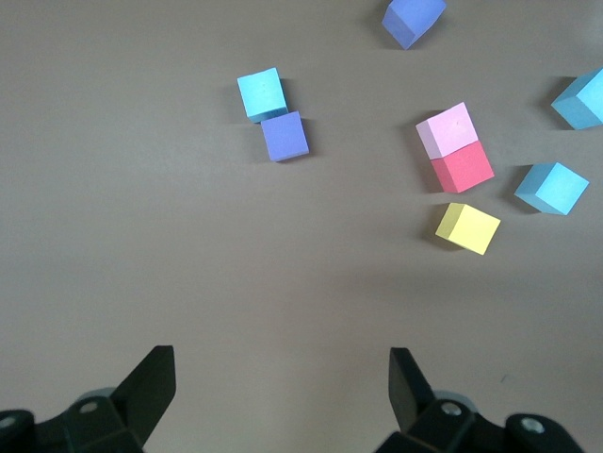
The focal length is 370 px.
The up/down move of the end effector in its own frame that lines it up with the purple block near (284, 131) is 18 centimetres up.
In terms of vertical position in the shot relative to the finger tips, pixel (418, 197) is further up.
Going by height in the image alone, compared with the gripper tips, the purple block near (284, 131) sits higher.
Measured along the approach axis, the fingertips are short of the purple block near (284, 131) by 41 centimetres.
